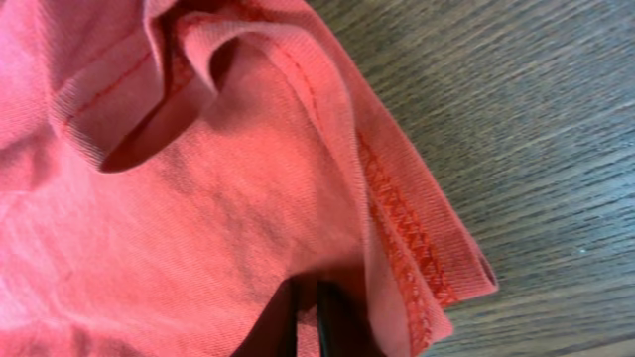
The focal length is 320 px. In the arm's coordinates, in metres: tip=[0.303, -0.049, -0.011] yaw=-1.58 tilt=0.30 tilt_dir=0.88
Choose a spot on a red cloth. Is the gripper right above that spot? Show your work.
Red cloth: at (214, 172)
Going straight down, the gripper lands at: (313, 295)
Gap right in the picture ≈ -0.031 m
Gap up in the picture ≈ 0.035 m
Picture right, in the arm's axes = (cos(yaw), sin(yaw)) = (cos(-1.58), sin(-1.58)) = (-0.009, -1.000)
Picture up, in the arm's axes = (-sin(yaw), cos(yaw)) = (1.000, -0.009)
Move = gap right × picture right + gap up × picture up = -0.031 × (-0.009, -1.000) + 0.035 × (1.000, -0.009) = (0.035, 0.031) m
Goal = tip + move = (0.303, -0.049) + (0.035, 0.031) = (0.338, -0.018) m
Length of the move = √(0.035² + 0.031²) = 0.047 m
Lined up (within 0.02 m)? 0.047 ≥ 0.02, so no
